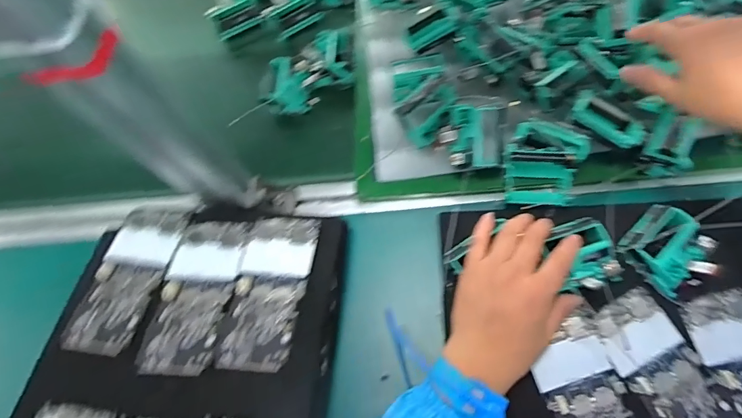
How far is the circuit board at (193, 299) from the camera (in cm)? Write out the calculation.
Edges: (217, 221), (168, 376)
True size ≈ 14.8 cm
Apparent size = sqrt((217 - 168)^2 + (376 - 221)^2) = 163 px
Focal length ≈ 410 px
Depth = focal length * true size / apparent size = 410 * 14.8 / 163 = 37.2 cm
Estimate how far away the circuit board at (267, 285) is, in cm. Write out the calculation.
Edges: (288, 218), (247, 372)
True size ≈ 14.5 cm
Apparent size = sqrt((288 - 247)^2 + (372 - 218)^2) = 159 px
Depth = focal length * true size / apparent size = 410 * 14.5 / 159 = 37.4 cm
